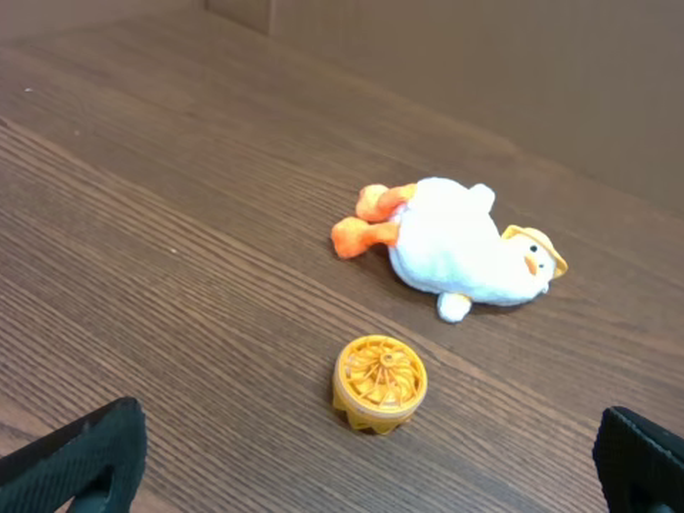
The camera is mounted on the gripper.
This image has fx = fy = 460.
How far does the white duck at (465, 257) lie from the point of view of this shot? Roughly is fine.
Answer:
Roughly 30 cm
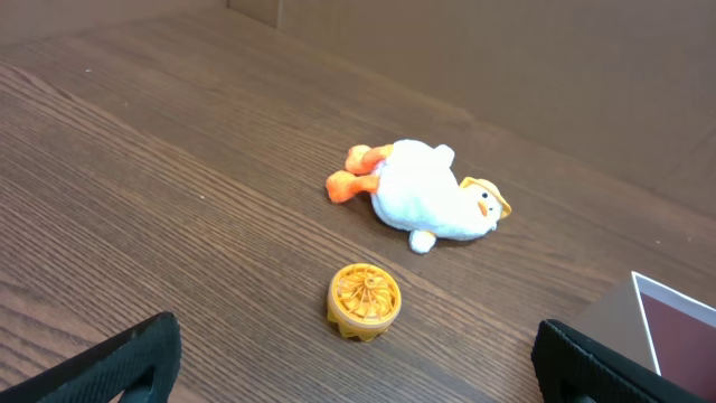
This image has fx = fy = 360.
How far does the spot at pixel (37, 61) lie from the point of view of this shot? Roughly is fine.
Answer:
Roughly 40 cm
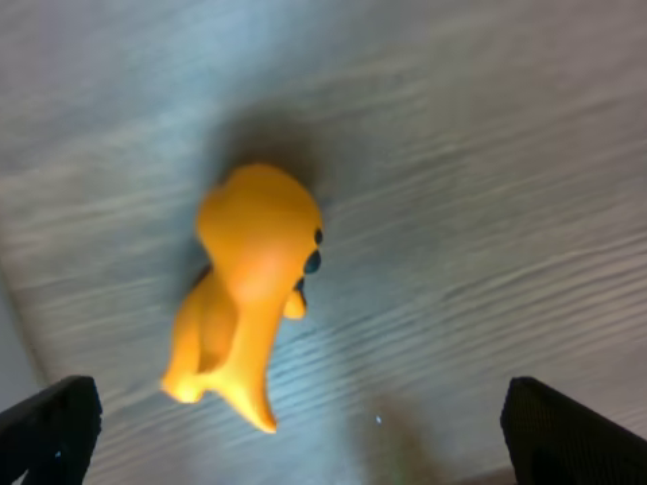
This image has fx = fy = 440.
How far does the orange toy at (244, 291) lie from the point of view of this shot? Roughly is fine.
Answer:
Roughly 22 cm
